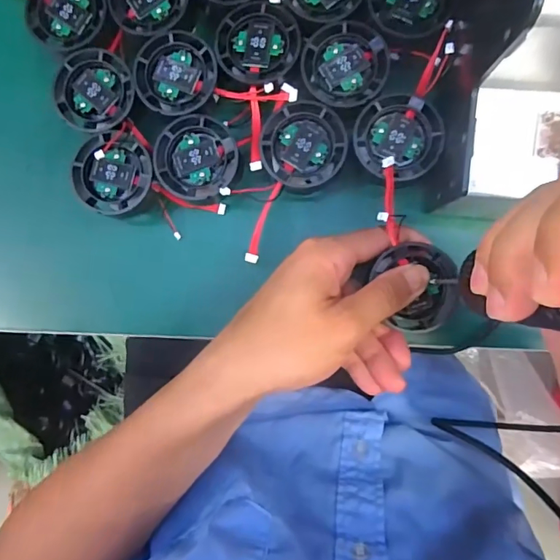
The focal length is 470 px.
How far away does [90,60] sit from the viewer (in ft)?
0.968

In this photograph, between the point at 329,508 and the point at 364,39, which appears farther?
the point at 329,508

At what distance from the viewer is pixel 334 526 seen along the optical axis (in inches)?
12.10

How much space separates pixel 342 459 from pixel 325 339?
0.154m

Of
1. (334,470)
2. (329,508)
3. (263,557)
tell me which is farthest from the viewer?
(334,470)

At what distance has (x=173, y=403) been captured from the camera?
254mm

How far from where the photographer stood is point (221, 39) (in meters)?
0.289

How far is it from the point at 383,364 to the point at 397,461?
114 mm

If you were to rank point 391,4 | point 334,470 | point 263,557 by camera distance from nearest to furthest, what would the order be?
point 263,557, point 391,4, point 334,470

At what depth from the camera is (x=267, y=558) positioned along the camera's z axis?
0.254 meters

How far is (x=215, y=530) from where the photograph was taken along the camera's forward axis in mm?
266

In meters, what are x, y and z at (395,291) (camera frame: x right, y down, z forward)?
(0.065, 0.006, 0.267)

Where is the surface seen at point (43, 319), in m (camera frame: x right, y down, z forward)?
(-0.180, 0.030, 0.353)

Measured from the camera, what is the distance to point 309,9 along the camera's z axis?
288 mm

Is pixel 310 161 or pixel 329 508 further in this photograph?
pixel 329 508

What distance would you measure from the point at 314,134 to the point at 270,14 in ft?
0.270

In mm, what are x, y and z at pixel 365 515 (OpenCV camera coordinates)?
(56, 154, 316)

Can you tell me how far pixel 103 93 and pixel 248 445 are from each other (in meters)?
0.269

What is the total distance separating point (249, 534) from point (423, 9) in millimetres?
324

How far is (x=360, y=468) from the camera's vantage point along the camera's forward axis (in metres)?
0.354

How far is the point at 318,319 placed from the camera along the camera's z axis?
245mm

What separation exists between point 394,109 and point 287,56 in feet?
0.245

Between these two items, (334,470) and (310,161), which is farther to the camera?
(334,470)
